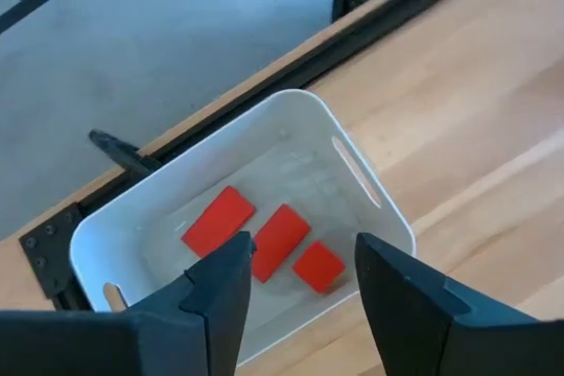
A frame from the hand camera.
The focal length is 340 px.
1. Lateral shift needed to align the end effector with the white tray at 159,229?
Left 10.9 cm
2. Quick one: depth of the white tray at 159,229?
~29.0 cm
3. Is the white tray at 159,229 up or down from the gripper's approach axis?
Down
